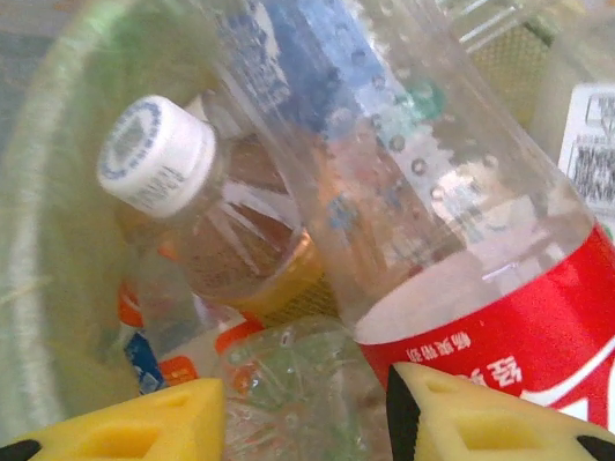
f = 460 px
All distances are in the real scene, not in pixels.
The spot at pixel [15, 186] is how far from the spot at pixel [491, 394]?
Around 0.109 m.
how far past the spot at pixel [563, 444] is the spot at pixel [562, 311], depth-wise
Around 0.025 m.
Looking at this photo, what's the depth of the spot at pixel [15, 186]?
Around 0.104 m.
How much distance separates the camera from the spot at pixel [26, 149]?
Around 0.107 m.
